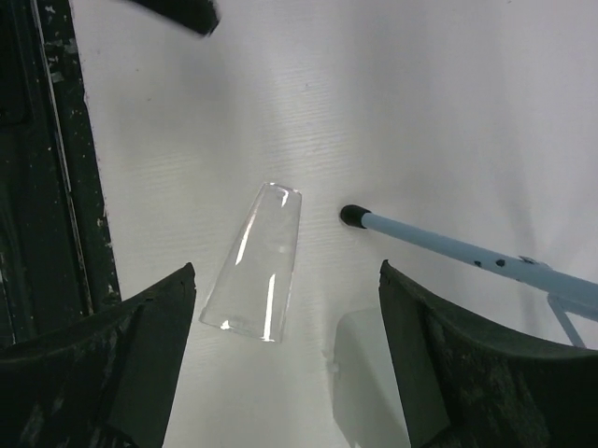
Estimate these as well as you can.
The distance separating the surface at (x=420, y=67) and the surface at (x=458, y=190) is roughly 12.0 cm.
From the lens, the surface at (x=103, y=61) is about 31.6 cm away.
The camera depth at the surface at (x=420, y=67) is 33.8 cm.
The camera is separated from the surface at (x=434, y=73) by 33.9 cm.
The camera depth at the surface at (x=249, y=35) is 32.5 cm.
The actual distance between the surface at (x=116, y=397) and the surface at (x=434, y=73) is close to 35.5 cm.
The z-distance from the camera to the surface at (x=116, y=397) is 8.4 cm.
